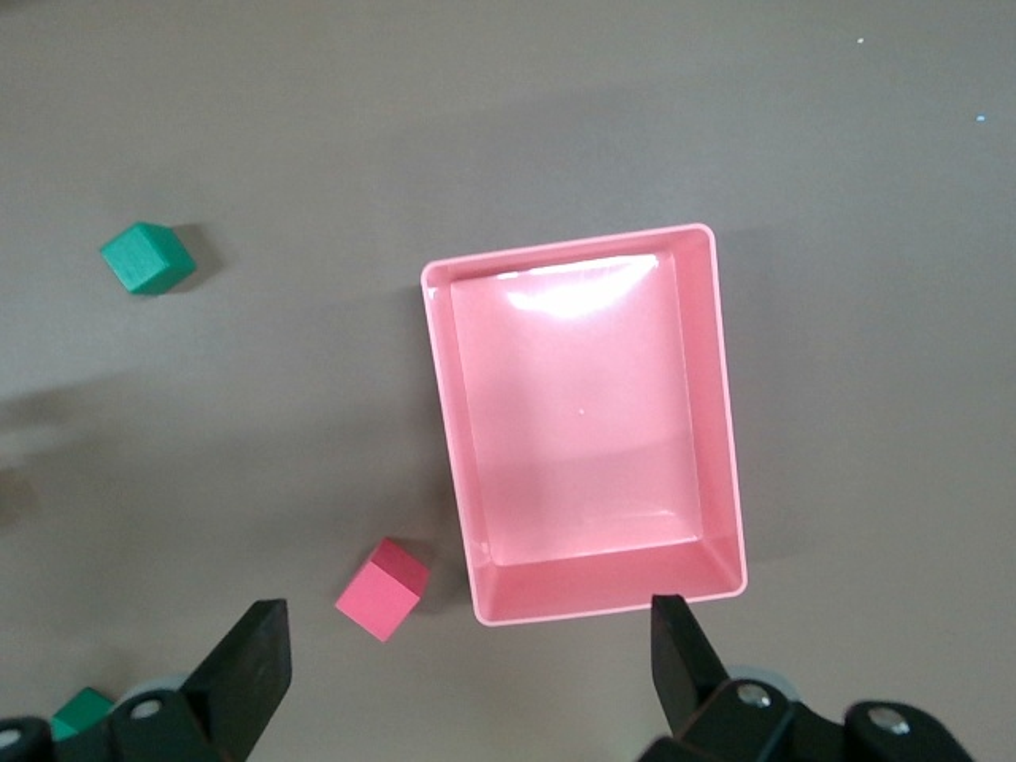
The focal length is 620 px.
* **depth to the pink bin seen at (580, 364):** 60 cm
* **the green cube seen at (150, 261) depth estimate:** 55 cm
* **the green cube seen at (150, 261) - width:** 6 cm
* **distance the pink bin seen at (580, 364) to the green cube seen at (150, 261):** 41 cm
